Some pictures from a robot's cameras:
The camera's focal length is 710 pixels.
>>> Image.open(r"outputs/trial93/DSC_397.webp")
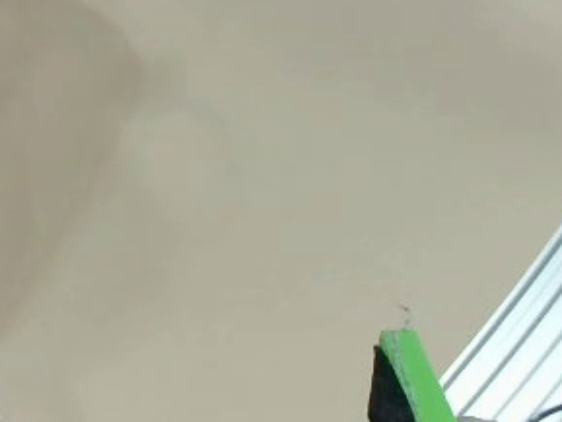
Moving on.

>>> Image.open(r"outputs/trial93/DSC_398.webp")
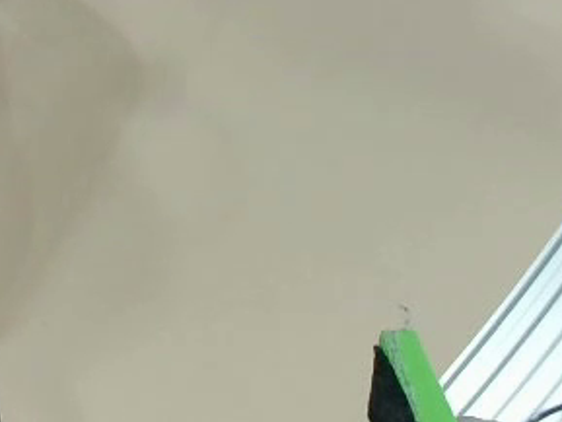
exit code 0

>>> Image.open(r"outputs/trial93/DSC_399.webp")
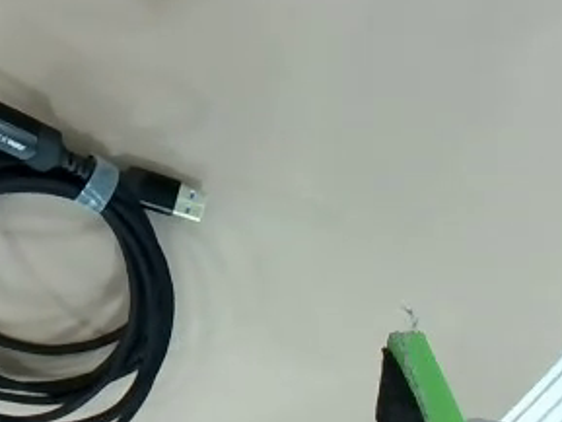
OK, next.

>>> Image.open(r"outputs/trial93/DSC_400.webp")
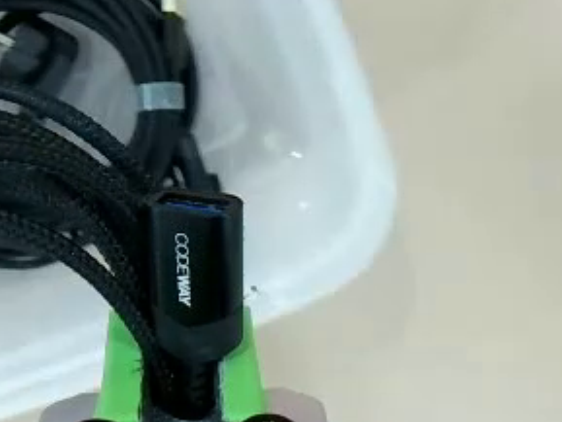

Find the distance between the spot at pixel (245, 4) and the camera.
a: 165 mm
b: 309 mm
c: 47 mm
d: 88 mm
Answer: b
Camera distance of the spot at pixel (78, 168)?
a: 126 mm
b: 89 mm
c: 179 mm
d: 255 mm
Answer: a
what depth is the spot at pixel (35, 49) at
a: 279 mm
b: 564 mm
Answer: a
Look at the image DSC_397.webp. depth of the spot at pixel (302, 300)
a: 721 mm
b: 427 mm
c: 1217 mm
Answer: b
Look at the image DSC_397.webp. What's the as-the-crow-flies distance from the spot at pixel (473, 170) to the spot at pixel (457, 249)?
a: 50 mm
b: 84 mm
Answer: a
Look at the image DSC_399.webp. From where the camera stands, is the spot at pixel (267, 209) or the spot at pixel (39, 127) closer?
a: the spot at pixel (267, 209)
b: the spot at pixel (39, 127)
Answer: b
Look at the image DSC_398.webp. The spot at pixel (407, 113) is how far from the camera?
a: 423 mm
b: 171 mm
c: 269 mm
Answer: a
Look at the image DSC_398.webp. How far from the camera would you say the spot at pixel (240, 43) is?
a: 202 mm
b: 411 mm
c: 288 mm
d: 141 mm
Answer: b
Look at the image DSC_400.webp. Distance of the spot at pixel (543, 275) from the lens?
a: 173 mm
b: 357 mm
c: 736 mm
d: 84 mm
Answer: b
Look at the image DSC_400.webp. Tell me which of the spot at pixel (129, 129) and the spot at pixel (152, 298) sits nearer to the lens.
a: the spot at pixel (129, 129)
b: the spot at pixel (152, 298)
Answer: b
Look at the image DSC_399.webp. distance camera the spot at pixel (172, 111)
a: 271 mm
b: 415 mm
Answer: a
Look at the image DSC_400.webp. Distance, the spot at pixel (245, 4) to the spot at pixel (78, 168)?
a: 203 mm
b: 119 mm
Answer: a
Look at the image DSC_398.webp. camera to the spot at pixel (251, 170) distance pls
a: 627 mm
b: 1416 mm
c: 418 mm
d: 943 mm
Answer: c
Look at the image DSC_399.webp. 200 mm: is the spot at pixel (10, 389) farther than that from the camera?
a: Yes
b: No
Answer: a
